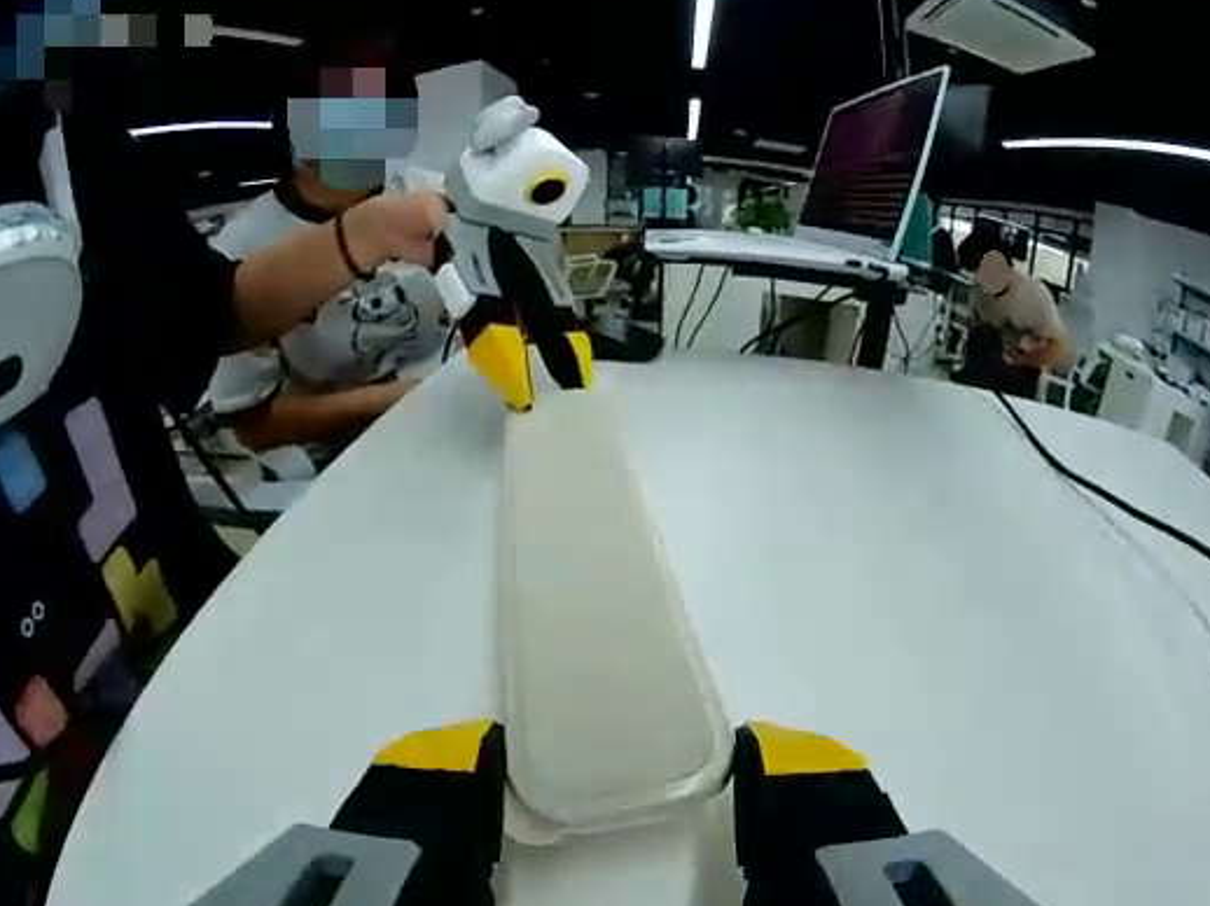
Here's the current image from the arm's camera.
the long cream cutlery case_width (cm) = 5.6
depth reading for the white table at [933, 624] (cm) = 17.6
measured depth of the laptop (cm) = 40.3
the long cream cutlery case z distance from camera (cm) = 14.0
